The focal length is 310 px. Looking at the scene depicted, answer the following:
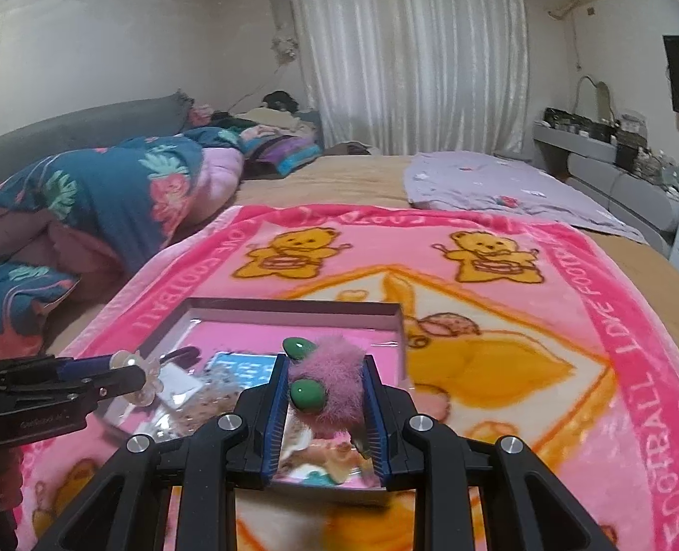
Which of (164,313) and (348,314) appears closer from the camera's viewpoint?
(348,314)

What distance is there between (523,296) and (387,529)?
0.37 meters

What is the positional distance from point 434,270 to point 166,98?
210.3 cm

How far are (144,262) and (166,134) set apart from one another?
4.912ft

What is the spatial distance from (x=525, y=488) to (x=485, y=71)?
294.5 centimetres

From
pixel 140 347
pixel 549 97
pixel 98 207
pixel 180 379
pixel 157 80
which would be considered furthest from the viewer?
pixel 549 97

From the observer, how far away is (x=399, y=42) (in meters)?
2.00

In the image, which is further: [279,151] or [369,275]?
[279,151]

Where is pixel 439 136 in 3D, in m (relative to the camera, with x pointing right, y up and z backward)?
(0.884, 1.225, -2.394)

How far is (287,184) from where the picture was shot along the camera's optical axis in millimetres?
1152

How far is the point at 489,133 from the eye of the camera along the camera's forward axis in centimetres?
229.1

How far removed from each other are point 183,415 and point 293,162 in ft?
4.18

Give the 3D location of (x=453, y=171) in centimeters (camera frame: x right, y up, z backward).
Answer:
(46.5, 42.2, -113.3)

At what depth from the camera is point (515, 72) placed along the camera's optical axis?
1.92m

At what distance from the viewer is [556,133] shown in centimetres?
184.0

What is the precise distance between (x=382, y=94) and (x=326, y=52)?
63.1cm

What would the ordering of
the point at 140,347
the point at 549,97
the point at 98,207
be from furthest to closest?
the point at 549,97, the point at 98,207, the point at 140,347

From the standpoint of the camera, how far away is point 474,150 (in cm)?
240.8

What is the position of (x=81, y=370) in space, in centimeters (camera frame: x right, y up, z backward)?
(-18.8, -6.8, -15.6)

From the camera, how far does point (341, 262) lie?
0.53m

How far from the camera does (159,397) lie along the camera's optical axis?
248 mm

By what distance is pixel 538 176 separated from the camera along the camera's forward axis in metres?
1.12

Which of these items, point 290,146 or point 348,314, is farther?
point 290,146
